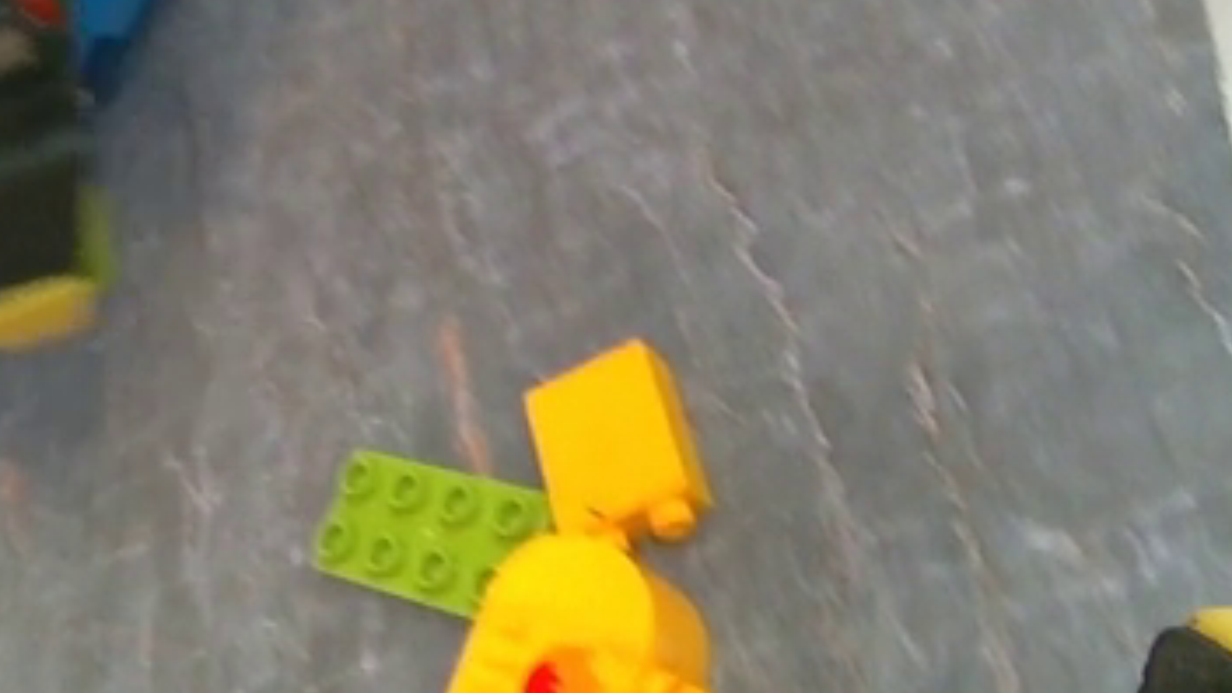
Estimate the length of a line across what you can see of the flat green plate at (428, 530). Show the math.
True span ≈ 3.2 cm
Edge pixels: (410, 600), (451, 470)
Span in the image = √((451 − 410)² + (600 − 470)²) = 136 px
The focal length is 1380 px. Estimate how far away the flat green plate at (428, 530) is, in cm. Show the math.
Depth = focal length × true span ÷ span in the image = 1380 × 3.2 ÷ 136 = 32.5 cm
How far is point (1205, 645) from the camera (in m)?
0.085
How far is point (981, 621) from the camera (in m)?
0.260
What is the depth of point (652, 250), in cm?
34.5
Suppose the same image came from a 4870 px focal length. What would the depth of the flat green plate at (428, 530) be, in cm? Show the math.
Depth = focal length × true span ÷ span in the image = 4870 × 3.2 ÷ 136 = 114.6 cm
